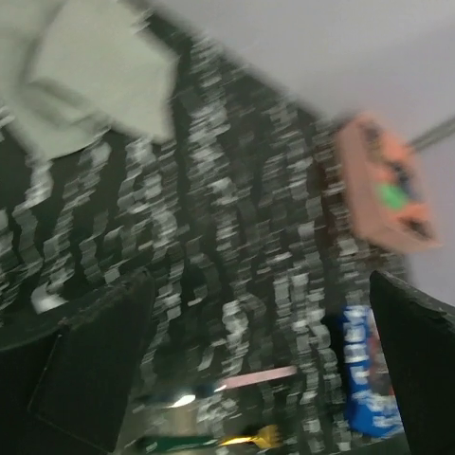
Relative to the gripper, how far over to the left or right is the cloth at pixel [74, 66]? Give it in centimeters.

Left 22.8 cm

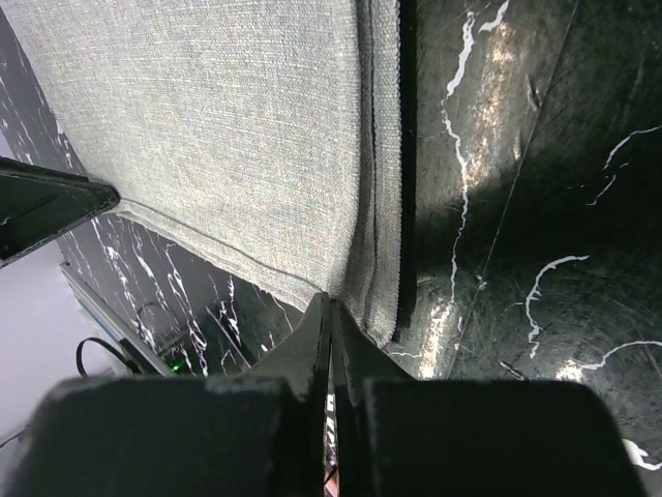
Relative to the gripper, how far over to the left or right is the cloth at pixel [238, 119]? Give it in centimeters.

Left 3.7 cm

